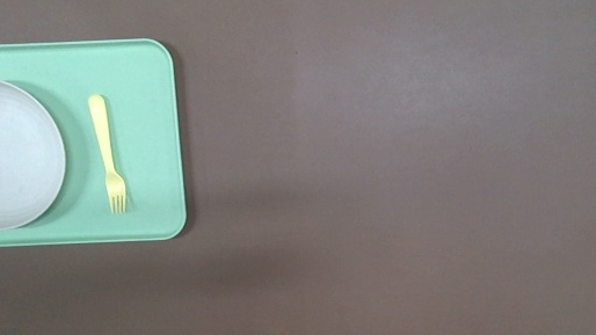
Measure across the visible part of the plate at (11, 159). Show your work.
Real size ≈ 18.9 cm
Edges: (15, 86), (15, 227)
Size in the image = 227 - 86 = 141 px
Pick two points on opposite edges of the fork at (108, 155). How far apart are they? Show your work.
Real size ≈ 16.1 cm
Edges: (96, 94), (121, 213)
Size in the image = √((121 - 96)² + (213 - 94)²) = 122 px
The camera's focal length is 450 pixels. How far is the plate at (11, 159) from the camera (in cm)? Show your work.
Distance from the camera = focal length × real size / size in the image = 450 × 18.9 / 141 = 60.3 cm
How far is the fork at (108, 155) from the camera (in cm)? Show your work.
Distance from the camera = focal length × real size / size in the image = 450 × 16.1 / 122 = 59.4 cm
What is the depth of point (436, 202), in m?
0.614
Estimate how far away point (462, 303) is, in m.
0.634
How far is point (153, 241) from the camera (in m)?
0.620
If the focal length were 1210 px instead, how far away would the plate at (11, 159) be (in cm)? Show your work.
Distance from the camera = focal length × real size / size in the image = 1210 × 18.9 / 141 = 162.2 cm
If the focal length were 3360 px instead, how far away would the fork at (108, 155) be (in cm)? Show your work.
Distance from the camera = focal length × real size / size in the image = 3360 × 16.1 / 122 = 443.4 cm
